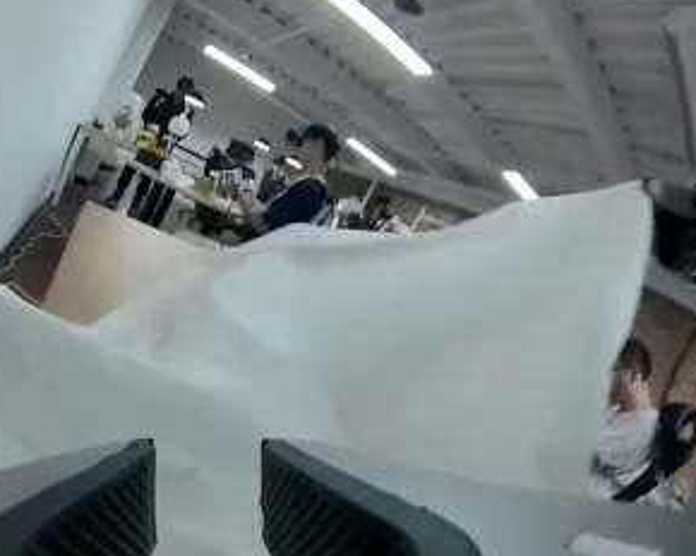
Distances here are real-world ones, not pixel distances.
[request] What is the Euclidean distance between point (13, 94) and point (85, 15)?
[reply] around 2.0 feet
[request] Depth reading at point (13, 99)?
[reply] around 2.2 feet
[request] depth from camera for point (49, 255)
[reply] around 5.4 feet
[request] In this picture, how far from the camera is point (114, 101)?
[reply] around 10.1 feet
[request] From the camera, how far is point (13, 94)?
[reply] around 2.1 feet
[request] Is point (246, 15) set back farther from the camera than point (85, 15)?
[reply] yes
